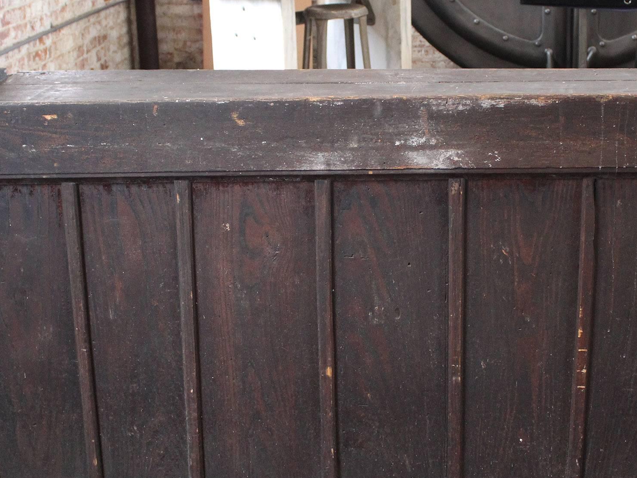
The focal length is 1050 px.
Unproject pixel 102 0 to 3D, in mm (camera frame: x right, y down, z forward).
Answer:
(-1284, -1424, 6392)

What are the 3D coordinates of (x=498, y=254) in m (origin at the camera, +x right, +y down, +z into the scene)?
(0.32, 0.03, 1.83)

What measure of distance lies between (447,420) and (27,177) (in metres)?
0.86

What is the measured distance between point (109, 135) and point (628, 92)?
0.91 metres

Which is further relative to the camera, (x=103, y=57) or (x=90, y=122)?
(x=103, y=57)

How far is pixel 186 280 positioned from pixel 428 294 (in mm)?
431

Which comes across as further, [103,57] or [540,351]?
[103,57]

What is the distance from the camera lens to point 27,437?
6.51 ft

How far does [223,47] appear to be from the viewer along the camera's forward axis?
470 centimetres

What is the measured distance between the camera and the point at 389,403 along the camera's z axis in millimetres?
1914

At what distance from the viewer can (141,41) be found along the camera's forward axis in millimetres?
6956

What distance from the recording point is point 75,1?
586 cm

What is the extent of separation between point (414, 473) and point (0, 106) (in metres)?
0.98

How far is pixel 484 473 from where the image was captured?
193 cm

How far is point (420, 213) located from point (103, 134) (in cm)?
56

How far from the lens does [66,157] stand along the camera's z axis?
1.83 meters

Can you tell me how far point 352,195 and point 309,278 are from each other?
17 centimetres

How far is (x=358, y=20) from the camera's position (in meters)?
5.02

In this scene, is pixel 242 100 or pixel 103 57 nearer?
pixel 242 100

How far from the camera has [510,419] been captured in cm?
190

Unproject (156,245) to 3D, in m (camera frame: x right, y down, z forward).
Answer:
(-0.29, 0.01, 1.88)
